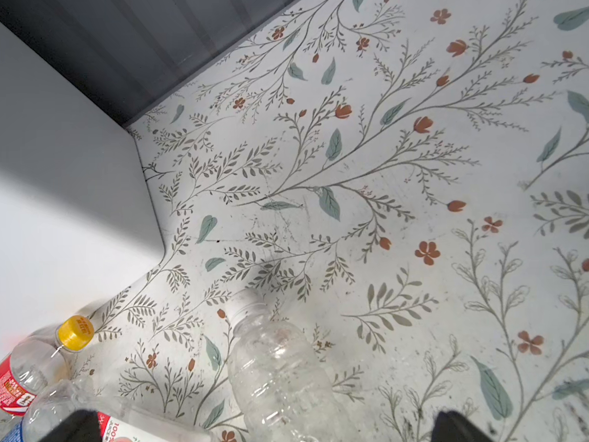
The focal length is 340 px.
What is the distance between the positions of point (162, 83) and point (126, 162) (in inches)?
5.96

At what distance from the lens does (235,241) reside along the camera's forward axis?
0.332 meters

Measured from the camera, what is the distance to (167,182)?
1.297ft

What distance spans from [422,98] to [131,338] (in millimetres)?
349

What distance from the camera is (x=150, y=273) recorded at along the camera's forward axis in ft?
1.168

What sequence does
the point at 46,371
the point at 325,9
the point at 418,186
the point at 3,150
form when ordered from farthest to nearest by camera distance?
the point at 325,9, the point at 46,371, the point at 418,186, the point at 3,150

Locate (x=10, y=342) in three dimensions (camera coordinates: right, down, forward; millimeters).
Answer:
(-297, 119, 330)

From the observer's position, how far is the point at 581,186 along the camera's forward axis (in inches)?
9.70

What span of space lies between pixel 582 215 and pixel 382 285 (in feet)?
0.436

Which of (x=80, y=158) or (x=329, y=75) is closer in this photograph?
(x=80, y=158)

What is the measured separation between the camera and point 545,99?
0.276 meters

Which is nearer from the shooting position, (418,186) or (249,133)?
(418,186)

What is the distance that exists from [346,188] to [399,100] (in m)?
0.090

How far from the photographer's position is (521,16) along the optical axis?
0.307 metres

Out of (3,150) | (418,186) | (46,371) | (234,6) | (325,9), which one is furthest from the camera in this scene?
(234,6)

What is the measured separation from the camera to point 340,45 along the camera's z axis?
370mm

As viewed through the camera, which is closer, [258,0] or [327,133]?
[327,133]

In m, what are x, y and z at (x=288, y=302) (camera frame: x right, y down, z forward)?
(-0.008, 0.065, 0.291)

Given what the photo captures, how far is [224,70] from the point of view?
425mm

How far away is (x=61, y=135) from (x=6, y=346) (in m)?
0.219

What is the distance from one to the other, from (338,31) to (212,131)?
17.0 centimetres

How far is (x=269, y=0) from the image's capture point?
44.2 centimetres

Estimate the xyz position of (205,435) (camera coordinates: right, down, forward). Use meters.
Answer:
(-0.072, 0.160, 0.264)
